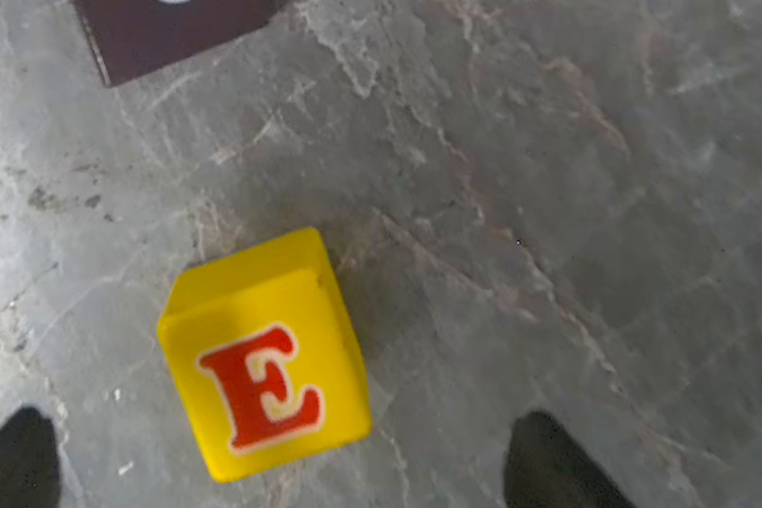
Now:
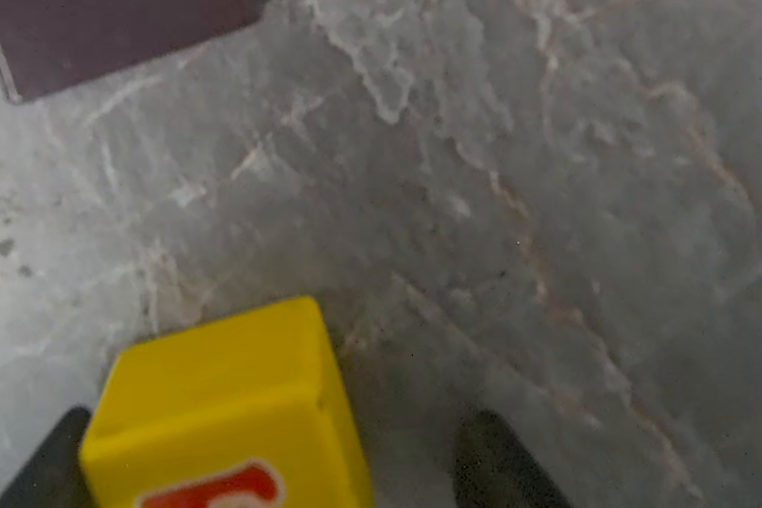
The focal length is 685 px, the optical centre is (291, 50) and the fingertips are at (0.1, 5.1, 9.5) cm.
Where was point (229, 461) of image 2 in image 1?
[259, 326]
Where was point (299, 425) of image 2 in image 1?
[306, 297]
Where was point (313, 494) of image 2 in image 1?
[318, 347]
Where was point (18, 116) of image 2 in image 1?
[103, 105]
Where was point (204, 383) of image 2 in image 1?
[240, 279]
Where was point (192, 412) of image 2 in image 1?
[233, 293]
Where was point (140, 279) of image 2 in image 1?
[191, 220]
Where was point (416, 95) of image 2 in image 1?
[381, 76]
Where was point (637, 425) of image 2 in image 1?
[560, 316]
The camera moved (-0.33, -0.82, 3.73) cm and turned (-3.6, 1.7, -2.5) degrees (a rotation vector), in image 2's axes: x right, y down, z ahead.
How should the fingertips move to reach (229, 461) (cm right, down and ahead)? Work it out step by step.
Match in image 1: (259, 326)
Lens distortion: small
Corrected for the turn = (259, 326) rotated by (3.6, -1.7, 2.5) degrees = (229, 276)
Shift in y = 276 - 461 = -185 px
Pixels from centre = 276 - 50 = 226 px
Depth = (focal length · move down - pixels from centre · move ahead) / shift = (685 · (-0.82) - 226 · 3.73) / (-185) = (-561.7 - 842.98) / (-185) = -1404.68 / (-185) = 7.6 cm
Right of the camera ≈ -0.7 cm
Down from the camera ≈ 4.2 cm
From the fingertips = (right, down, depth) - fingertips = (-0.7, 4.2, 7.6) - (0.1, 5.1, 9.5) = (-0.8, -0.9, -1.9) cm
Between the fingers? maybe
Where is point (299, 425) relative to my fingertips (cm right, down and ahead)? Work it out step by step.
Match in image 1: (306, 297)
Lens distortion: small
Corrected for the turn = (306, 297) rotated by (3.6, -1.7, 2.5) degrees = (276, 249)
Shift in y = 249 - 425 = -176 px
Pixels from centre = 249 - 50 = 199 px
Depth = (focal length · move down - pixels from centre · move ahead) / shift = (685 · (-0.82) - 199 · 3.73) / (-176) = (-561.7 - 742.27) / (-176) = -1303.97 / (-176) = 7.4 cm
Right of the camera ≈ 0.1 cm
Down from the camera ≈ 3.8 cm
From the fingertips = (right, down, depth) - fingertips = (0.1, 3.8, 7.4) - (0.1, 5.1, 9.5) = (0.0, -1.3, -2.1) cm
Between the fingers? no
